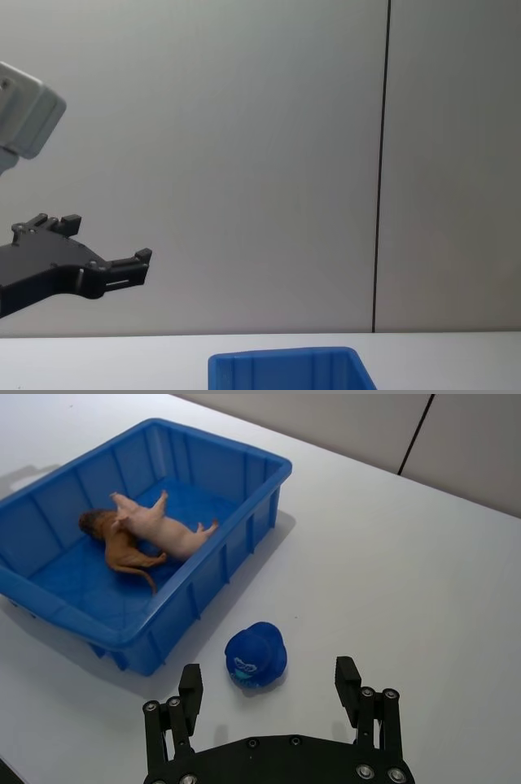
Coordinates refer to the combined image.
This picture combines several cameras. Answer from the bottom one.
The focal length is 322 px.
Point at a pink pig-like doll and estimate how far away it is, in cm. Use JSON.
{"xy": [162, 528], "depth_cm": 27.9}
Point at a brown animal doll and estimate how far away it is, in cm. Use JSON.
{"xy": [119, 544], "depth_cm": 28.1}
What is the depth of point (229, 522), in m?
0.256
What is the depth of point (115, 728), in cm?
22.0
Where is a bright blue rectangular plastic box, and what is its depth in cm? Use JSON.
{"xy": [268, 471], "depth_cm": 32.4}
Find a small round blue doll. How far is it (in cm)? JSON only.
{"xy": [256, 655], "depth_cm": 22.1}
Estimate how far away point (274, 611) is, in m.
0.288
